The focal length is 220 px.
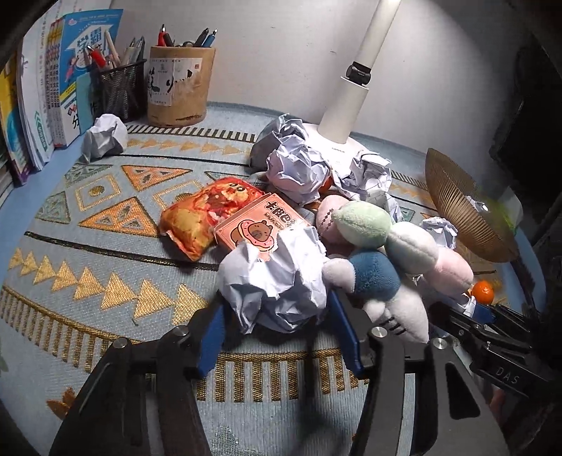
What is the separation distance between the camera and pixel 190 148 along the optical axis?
0.745 feet

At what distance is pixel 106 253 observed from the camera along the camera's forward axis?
0.122 m

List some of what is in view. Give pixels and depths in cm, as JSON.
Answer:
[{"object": "stray paper ball", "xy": [105, 137], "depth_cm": 16.3}, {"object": "pastel plush toy", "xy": [382, 253], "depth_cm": 11.8}, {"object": "crumpled paper ball", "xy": [277, 284], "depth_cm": 10.0}, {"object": "pink box", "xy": [260, 224], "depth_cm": 14.6}, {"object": "snack bag", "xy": [207, 214], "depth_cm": 13.8}]

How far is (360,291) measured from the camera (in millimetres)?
110

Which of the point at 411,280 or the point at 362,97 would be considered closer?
the point at 411,280

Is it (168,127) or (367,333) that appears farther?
(168,127)

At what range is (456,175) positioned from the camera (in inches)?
13.72

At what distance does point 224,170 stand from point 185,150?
0.201 ft

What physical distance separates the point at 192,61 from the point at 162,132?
106 millimetres

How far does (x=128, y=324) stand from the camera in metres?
0.099

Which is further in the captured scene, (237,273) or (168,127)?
(168,127)

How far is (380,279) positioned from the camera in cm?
10.6

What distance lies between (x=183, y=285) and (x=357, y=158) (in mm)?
185

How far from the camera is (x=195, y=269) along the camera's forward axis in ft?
0.450

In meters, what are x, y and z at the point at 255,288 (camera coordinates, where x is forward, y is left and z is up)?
(0.095, 0.010, -0.025)

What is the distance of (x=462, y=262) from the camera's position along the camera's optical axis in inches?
4.14

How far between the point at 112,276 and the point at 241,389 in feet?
0.361

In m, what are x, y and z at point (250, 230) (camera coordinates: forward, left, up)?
(0.142, 0.019, 0.003)
